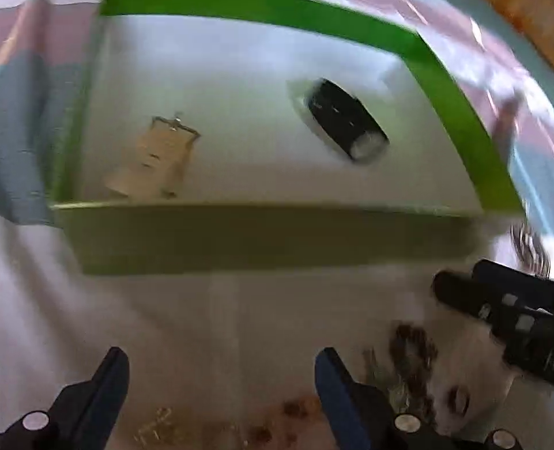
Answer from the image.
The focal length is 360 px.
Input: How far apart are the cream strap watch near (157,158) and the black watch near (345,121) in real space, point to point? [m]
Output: approx 0.150 metres
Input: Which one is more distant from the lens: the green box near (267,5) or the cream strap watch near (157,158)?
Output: The green box is the farther one.
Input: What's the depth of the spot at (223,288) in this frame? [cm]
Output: The spot at (223,288) sits about 18.7 centimetres away.
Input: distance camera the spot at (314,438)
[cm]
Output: Roughly 16.2 centimetres from the viewpoint.
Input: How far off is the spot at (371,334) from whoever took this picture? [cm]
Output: 20.3 centimetres or so.
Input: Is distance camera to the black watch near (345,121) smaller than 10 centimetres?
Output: no
